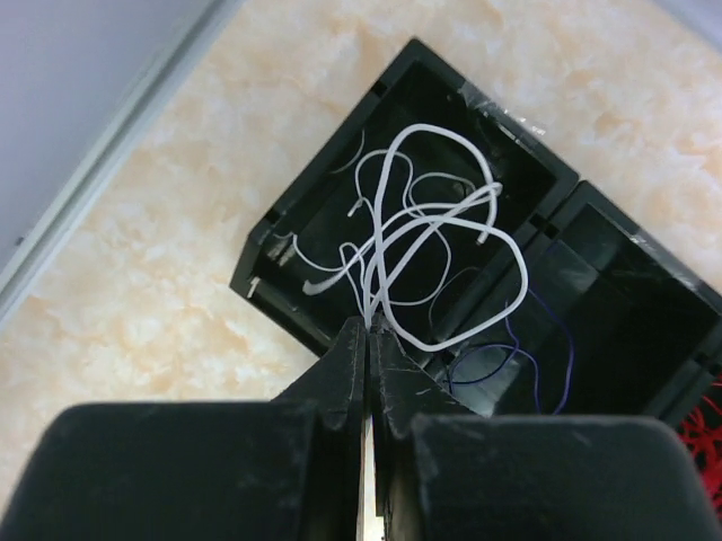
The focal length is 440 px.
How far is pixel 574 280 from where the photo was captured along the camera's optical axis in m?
0.316

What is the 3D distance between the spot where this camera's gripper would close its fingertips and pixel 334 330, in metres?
0.150

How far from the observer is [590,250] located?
29.2 centimetres

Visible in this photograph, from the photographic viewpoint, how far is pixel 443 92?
245 millimetres

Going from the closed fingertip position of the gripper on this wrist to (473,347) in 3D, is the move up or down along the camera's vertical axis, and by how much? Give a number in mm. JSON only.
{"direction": "down", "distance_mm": 36}

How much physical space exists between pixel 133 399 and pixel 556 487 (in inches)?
13.72

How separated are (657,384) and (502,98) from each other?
0.211 m

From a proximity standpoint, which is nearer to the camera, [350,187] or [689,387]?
[689,387]

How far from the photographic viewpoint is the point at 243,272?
0.863 ft

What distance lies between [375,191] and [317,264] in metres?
0.066

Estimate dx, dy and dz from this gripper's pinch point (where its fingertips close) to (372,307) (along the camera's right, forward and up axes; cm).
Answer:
(0.3, 15.4, -0.6)

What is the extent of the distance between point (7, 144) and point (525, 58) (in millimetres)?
357

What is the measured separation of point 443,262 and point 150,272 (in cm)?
21.0

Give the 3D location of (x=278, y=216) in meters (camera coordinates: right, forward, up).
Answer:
(-0.048, 0.236, 0.029)

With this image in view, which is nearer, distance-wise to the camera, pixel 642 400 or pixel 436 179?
pixel 642 400

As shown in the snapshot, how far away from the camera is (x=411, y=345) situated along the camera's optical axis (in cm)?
25.1

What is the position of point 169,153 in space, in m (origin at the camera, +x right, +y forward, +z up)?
(-0.140, 0.312, 0.084)

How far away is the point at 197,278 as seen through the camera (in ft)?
1.034

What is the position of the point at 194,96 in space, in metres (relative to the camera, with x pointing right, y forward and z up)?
(-0.123, 0.311, 0.124)

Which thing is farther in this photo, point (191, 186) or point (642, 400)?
point (191, 186)

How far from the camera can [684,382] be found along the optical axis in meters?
0.243

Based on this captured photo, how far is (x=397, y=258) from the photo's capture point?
312 mm

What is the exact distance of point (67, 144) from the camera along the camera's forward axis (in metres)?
0.312

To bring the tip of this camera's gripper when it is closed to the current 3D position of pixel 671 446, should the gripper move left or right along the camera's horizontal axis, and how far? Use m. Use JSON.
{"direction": "right", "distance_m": 0.021}

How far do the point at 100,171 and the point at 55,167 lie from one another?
3.3 cm
